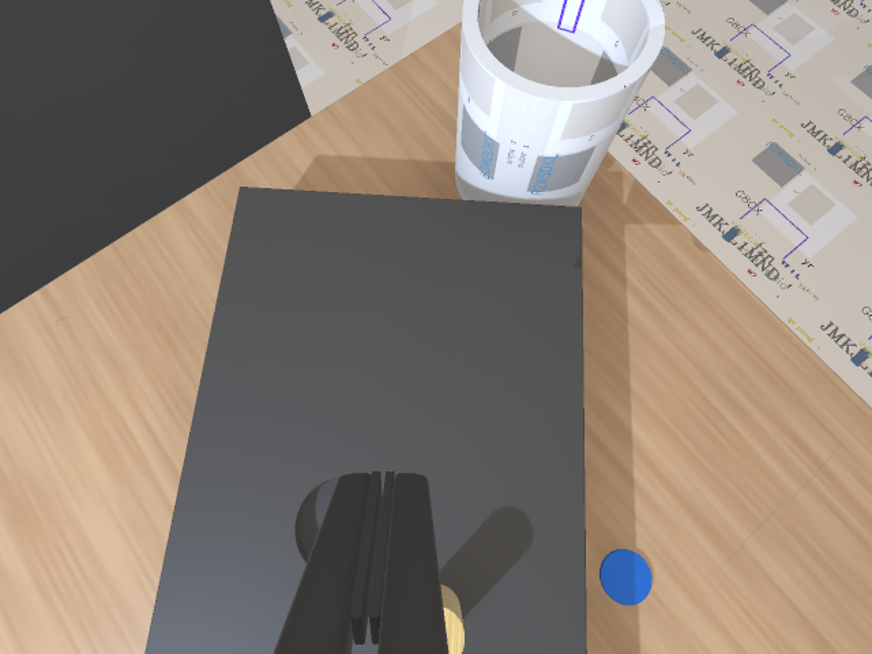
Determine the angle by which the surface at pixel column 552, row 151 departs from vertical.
0 degrees.
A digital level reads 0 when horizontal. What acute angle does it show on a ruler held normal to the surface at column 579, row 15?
0 degrees.
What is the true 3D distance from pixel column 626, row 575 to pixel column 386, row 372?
12.0 centimeters.
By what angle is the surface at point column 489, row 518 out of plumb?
90 degrees.
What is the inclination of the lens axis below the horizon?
74 degrees.
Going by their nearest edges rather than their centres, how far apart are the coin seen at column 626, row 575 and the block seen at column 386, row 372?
1.5 centimeters.
